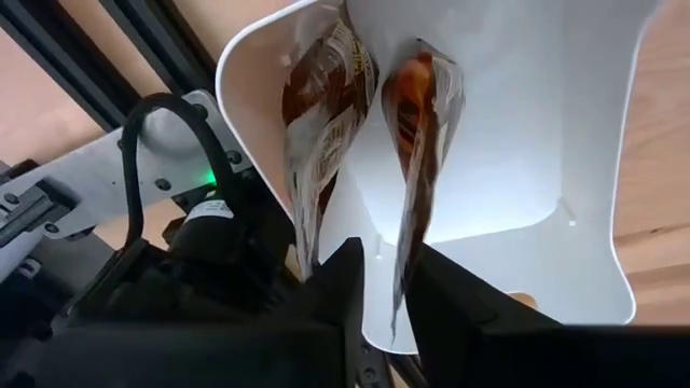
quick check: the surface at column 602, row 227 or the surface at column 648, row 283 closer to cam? the surface at column 602, row 227
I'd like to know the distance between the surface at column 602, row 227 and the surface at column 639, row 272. roughly 139 millimeters
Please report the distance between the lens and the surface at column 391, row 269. roughly 235 millimeters
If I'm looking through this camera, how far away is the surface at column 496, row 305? roughly 64 millimeters
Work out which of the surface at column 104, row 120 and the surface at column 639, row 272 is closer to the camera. the surface at column 104, row 120
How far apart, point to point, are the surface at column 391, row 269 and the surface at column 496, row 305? roughly 173 millimeters
